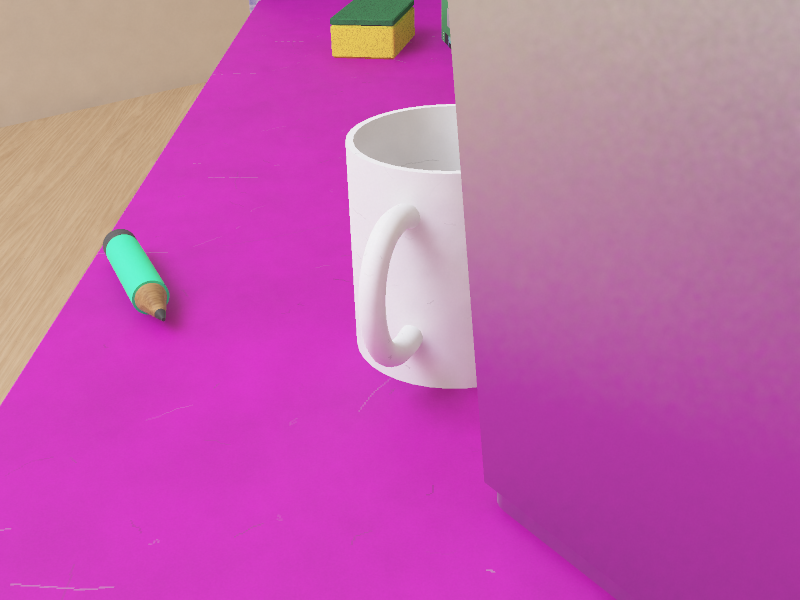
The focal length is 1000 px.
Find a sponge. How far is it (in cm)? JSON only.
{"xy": [372, 29], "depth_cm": 86.2}
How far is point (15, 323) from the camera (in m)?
2.281
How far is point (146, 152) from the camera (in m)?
3.302
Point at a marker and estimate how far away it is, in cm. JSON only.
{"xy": [136, 273], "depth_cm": 47.0}
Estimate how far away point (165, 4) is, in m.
3.826
